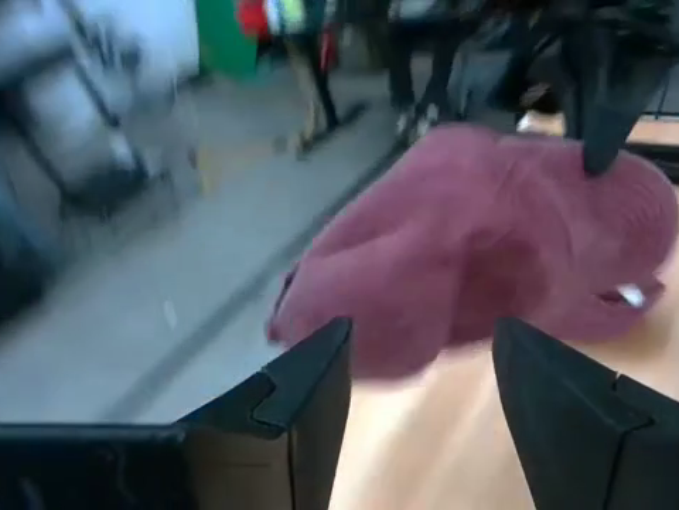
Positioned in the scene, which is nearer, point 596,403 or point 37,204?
point 596,403

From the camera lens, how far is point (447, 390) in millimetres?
455

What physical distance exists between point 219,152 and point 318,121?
2.681ft

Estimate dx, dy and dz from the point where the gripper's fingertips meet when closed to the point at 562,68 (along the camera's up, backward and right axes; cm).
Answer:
(14.0, -17.4, 12.3)

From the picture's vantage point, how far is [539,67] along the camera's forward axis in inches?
11.78

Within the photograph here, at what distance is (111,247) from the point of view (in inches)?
111.29

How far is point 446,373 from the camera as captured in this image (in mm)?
471

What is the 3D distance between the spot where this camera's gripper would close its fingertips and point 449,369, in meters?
0.392

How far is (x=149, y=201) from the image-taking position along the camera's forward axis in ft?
10.423

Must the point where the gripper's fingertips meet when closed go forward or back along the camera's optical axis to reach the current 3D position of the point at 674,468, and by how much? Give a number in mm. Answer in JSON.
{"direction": "back", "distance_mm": 59}

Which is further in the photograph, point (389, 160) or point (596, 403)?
point (389, 160)

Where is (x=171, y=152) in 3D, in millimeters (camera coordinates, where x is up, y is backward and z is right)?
(787, -3658, -1274)

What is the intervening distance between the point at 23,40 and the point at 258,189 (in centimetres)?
137.7

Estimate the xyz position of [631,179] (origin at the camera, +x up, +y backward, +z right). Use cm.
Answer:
(4.4, -24.8, 16.9)

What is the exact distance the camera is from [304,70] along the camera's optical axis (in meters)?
2.980

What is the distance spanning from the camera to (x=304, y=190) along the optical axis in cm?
268.8

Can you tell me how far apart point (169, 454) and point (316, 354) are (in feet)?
0.155

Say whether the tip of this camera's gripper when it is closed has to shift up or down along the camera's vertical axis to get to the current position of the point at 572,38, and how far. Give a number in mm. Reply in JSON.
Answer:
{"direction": "up", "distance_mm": 152}

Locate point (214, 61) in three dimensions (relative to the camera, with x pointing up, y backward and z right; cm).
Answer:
(180.6, -441.9, -115.6)

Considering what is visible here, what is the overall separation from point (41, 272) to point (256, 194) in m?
1.216

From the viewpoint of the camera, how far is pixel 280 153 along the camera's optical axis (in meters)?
3.195

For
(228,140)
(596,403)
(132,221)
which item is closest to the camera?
(596,403)

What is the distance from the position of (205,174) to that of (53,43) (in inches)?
42.19

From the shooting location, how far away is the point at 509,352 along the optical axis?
0.303 ft

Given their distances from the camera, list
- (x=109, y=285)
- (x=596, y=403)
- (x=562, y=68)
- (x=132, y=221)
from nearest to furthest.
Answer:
(x=596, y=403) < (x=562, y=68) < (x=109, y=285) < (x=132, y=221)

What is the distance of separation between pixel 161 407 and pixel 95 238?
5.354 ft

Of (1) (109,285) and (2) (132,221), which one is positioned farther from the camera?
(2) (132,221)
